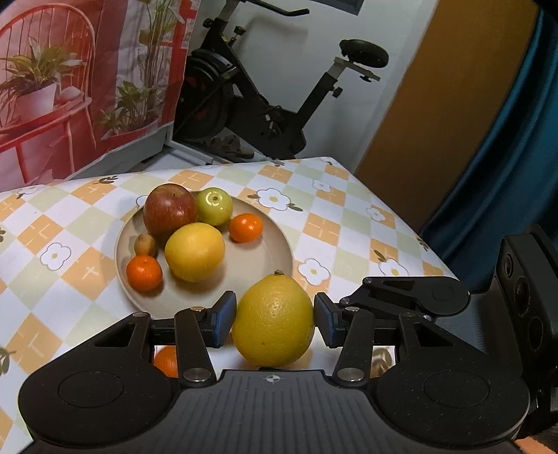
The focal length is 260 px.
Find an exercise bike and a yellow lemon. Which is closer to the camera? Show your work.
Exercise bike: at (210, 106), depth ≈ 114.4 cm
Yellow lemon: at (274, 323), depth ≈ 14.0 cm
Depths: 14.0 < 114.4
Closer: yellow lemon
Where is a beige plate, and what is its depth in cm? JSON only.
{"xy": [247, 262], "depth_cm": 30.4}
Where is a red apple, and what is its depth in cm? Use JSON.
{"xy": [169, 209], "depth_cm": 25.6}
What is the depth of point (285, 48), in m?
1.110
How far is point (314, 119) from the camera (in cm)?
131.6
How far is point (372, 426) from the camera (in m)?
0.042
